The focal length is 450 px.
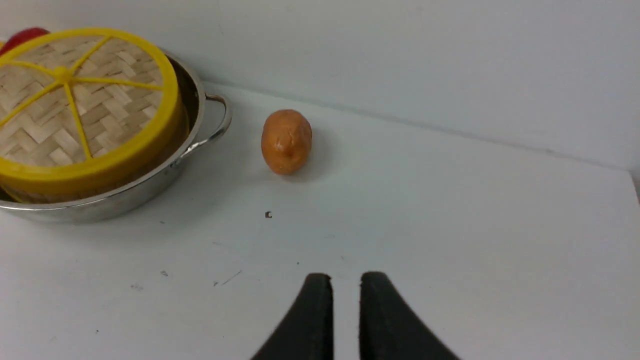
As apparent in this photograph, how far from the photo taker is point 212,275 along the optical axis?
18.40 inches

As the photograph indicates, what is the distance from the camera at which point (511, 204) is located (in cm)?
55.6

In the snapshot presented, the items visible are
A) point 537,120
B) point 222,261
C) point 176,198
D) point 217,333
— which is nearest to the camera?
point 217,333

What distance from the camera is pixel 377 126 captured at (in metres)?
0.63

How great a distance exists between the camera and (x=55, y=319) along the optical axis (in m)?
0.43

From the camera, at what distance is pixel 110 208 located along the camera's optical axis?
0.47 m

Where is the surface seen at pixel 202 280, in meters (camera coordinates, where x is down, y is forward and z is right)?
(0.094, 0.463, -0.129)

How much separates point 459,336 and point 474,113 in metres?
0.29

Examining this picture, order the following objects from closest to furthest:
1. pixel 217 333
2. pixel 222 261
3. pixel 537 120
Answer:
pixel 217 333, pixel 222 261, pixel 537 120

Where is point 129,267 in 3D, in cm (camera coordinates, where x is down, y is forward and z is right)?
(8.1, 46.8, -20.6)

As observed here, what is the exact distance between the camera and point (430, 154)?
1.972ft

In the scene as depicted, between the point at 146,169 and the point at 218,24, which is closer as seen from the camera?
the point at 146,169

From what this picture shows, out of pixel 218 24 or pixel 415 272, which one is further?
pixel 218 24

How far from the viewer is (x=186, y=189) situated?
536 millimetres

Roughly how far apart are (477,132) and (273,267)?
1.107 ft

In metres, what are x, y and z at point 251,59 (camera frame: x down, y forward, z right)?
(-0.177, 0.624, -0.107)

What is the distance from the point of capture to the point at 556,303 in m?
0.47

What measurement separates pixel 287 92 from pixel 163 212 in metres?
0.25

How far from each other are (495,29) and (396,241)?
259 mm

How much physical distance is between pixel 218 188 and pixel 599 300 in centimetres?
43.7

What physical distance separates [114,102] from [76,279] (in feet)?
0.61

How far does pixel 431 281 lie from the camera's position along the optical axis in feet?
1.57
